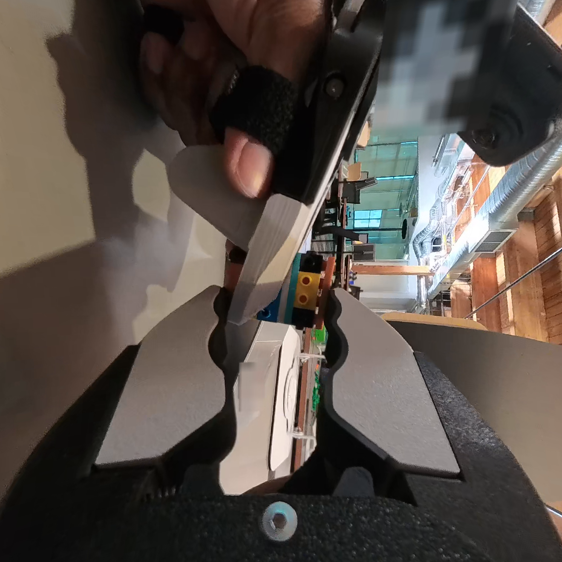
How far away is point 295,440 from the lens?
4.618 feet

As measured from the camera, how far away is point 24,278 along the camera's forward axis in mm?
105

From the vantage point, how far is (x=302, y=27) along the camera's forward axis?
113 millimetres

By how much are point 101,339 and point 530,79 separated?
0.210 m

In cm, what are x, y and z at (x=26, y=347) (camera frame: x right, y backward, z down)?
(-8.9, -10.4, 2.4)

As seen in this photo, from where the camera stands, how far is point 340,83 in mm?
108

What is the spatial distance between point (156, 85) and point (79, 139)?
0.154 ft

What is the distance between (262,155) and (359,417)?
90 millimetres

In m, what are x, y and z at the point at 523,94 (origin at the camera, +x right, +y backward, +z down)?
(0.099, -0.133, -0.074)

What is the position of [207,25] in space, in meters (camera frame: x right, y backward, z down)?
(-0.032, -0.142, -0.108)

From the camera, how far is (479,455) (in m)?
0.061

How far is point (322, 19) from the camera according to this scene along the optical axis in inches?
4.61

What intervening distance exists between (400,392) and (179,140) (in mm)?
193

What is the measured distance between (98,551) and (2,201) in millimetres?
107

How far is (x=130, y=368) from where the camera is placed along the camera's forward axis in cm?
8.2

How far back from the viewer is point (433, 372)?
0.084 m

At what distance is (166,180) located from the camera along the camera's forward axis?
186mm

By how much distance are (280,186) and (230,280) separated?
0.048 metres
